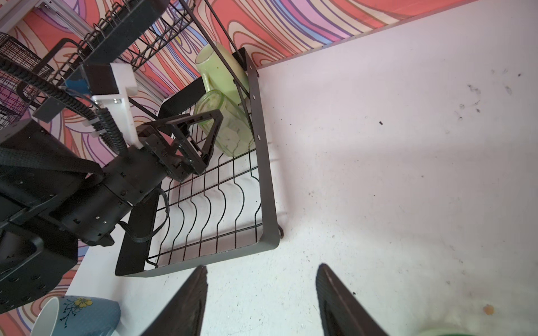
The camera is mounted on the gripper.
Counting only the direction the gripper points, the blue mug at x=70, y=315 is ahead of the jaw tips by 4.5in.
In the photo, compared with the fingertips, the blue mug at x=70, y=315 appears lower.
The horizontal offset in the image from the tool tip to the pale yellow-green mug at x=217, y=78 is 2.9in to the left.
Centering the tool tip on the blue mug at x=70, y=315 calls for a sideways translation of 12.0in to the left.
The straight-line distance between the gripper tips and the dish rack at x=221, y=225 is 9.1in.
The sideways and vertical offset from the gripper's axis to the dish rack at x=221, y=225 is 2.3in to the left and 5.3in down.
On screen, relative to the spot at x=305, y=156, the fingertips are lower.
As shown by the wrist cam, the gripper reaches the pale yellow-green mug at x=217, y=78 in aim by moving up.
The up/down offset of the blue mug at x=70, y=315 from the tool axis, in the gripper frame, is 10.0in down.
